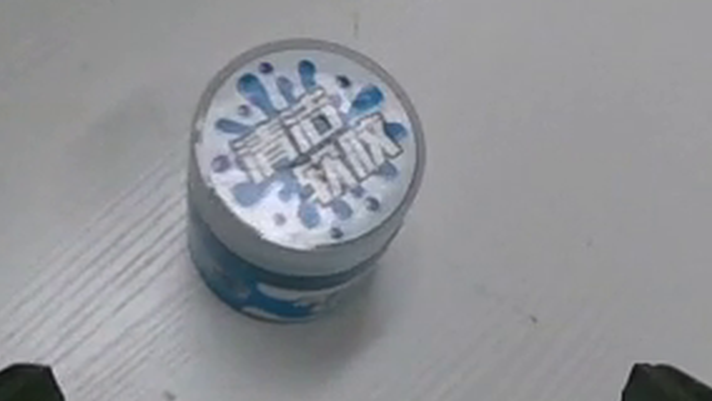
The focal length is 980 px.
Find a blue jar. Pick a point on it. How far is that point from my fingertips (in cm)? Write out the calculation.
Where the fingertips would meet: pixel (339, 384), depth ≈ 14.9 cm
Blue jar: pixel (307, 164), depth ≈ 26.2 cm
Ahead = object depth - fingertip depth = 26.2 - 14.9 = 11.3 cm
Right of the fingertips ≈ -1.3 cm
Down from the fingertips ≈ -4.6 cm
Distance = √(ahead² + right² + down²) = √(11.3² + (-1.3)² + (-4.6)²) = 12.3 cm
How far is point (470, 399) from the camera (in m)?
0.324
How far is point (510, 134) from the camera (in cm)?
35.6
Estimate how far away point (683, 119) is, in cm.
37.2
